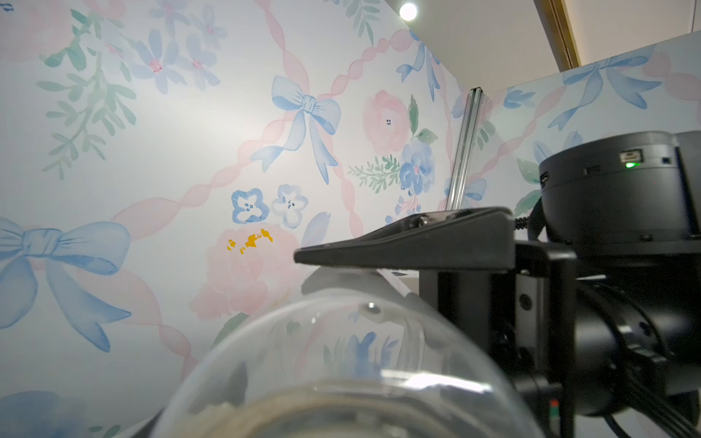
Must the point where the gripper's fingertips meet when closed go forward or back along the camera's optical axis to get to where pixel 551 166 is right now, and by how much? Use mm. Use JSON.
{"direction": "forward", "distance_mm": 53}

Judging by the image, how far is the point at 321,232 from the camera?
49.1 cm

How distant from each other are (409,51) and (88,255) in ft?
2.31

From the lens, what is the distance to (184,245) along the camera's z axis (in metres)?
0.35

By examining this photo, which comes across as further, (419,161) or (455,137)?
(455,137)

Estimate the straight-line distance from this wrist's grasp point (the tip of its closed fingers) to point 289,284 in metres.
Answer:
0.38

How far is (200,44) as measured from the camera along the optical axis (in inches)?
13.56

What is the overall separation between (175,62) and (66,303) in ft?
1.01

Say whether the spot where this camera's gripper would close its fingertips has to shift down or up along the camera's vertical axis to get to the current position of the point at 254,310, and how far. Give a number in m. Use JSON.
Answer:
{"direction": "down", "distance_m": 0.090}

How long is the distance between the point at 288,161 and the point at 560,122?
2.142ft

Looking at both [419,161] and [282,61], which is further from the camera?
[419,161]

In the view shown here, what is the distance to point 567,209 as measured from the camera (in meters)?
0.14

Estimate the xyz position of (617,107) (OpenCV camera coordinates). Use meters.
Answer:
(0.577, -0.230, 0.520)

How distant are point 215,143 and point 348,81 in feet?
0.95

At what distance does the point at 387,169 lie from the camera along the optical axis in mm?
590

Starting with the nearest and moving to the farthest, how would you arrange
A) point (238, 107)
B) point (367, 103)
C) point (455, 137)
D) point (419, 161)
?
point (238, 107), point (367, 103), point (419, 161), point (455, 137)

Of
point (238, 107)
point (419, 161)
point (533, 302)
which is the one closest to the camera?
point (533, 302)

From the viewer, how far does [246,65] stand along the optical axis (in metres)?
0.38

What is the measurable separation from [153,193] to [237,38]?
248 millimetres

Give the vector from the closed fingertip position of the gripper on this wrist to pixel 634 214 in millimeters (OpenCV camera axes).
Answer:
(137, -54, 21)

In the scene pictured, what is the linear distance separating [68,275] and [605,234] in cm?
48.2

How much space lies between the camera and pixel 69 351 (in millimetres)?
289

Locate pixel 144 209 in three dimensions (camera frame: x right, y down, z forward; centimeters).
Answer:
(-26.3, -1.7, 32.1)

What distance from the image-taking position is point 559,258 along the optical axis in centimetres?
8.6

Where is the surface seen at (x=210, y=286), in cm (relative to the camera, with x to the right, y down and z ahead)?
(-20.7, 9.1, 37.7)

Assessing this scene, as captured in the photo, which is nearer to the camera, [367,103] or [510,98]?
[367,103]

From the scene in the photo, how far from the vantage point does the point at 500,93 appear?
0.71 m
